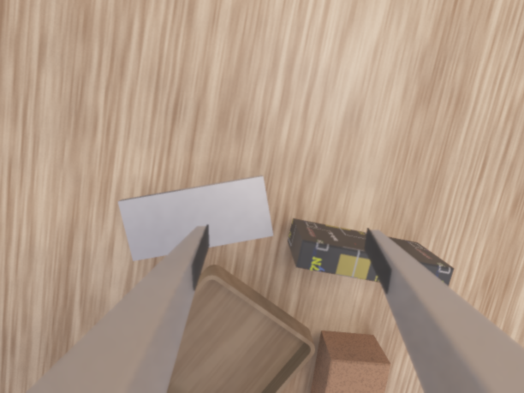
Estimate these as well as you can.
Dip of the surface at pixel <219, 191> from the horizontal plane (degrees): 0
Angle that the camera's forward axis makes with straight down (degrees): 12
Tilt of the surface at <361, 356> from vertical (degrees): 0
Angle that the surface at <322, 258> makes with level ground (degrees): 0
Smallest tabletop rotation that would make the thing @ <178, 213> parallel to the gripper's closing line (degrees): 11
